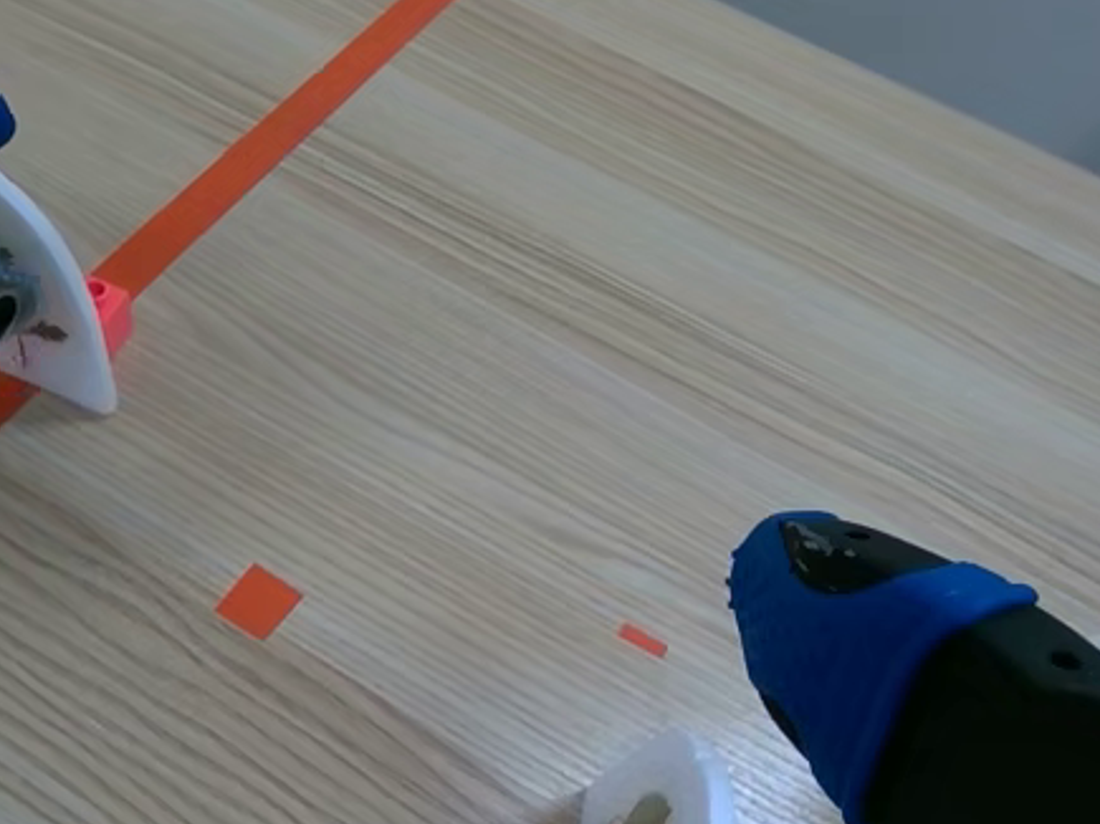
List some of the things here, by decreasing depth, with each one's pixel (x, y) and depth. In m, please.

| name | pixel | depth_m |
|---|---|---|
| red plastic block | [112, 302] | 0.328 |
| orange tape square | [259, 602] | 0.305 |

